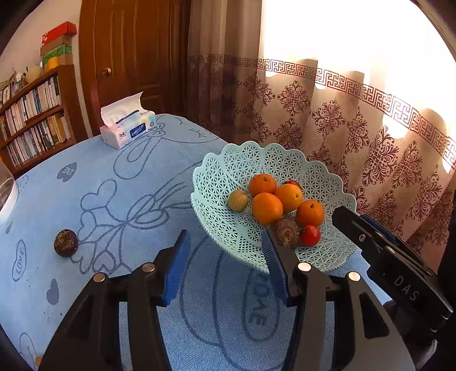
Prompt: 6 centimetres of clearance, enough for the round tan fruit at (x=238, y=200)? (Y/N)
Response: Y

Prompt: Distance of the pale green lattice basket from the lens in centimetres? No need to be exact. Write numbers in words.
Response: twenty-one centimetres

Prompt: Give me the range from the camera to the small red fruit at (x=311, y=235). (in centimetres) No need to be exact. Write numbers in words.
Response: eighteen centimetres

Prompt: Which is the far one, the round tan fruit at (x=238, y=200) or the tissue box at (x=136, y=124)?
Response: the tissue box

